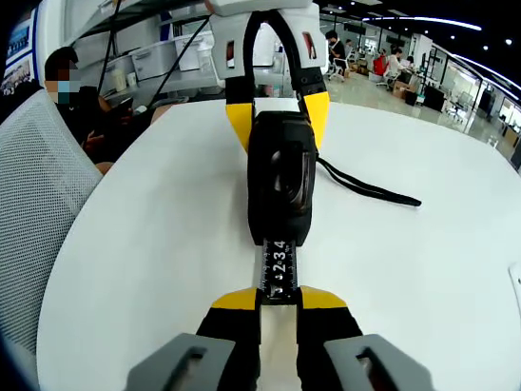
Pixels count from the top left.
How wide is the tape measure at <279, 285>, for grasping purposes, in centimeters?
2.2cm

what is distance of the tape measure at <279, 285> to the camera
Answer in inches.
4.5in

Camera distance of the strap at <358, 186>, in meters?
0.211m

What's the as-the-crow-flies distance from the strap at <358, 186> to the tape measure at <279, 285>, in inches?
5.7in

